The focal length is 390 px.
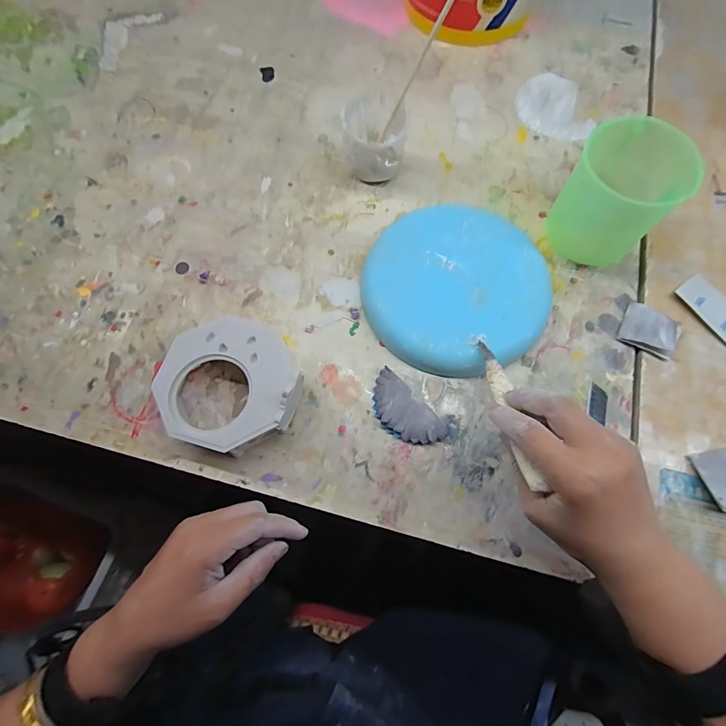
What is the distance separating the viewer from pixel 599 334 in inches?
14.86

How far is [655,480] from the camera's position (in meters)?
0.329

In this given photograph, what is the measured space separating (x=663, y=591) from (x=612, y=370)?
205 mm

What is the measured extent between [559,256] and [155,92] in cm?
53.6

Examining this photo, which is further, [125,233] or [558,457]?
[125,233]

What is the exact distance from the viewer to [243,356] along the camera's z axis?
1.125 feet

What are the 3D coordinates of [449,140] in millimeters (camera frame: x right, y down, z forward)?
(106, -268, 467)

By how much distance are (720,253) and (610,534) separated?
1.204 ft

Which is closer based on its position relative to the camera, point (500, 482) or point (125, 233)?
point (500, 482)

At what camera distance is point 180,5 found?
57.4cm

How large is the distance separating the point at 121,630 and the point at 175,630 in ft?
0.114

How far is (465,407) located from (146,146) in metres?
0.486

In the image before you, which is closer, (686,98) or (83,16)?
(686,98)

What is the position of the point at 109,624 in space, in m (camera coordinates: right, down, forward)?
(-0.164, 0.170, 0.255)

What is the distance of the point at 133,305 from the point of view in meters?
0.401

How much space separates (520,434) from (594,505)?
2.20 inches

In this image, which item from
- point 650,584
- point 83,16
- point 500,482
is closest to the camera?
point 650,584

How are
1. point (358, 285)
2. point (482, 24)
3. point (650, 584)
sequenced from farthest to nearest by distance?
point (482, 24) > point (358, 285) > point (650, 584)

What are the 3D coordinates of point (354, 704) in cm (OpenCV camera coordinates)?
(-0.6, 26.1, 29.3)

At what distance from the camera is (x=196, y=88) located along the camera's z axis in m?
0.505

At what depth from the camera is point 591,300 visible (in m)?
0.391

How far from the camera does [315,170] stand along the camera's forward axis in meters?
0.460

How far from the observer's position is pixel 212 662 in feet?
1.317
